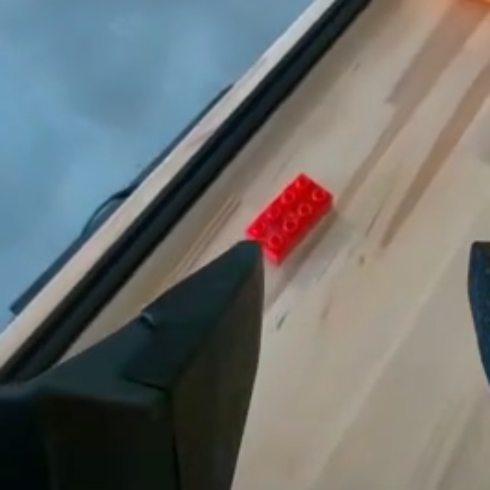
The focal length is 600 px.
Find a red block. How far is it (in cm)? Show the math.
Position in the image: (300, 208)
Opposite edges: (274, 201), (306, 233)
Size in the image = √((306 − 274)² + (233 − 201)²) = 45 px
True size ≈ 3.4 cm
Distance from the camera = focal length × true size ÷ size in the image = 600 × 3.4 ÷ 45 = 45.3 cm
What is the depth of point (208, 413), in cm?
7.1
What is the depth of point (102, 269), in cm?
41.4
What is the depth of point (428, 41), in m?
0.542
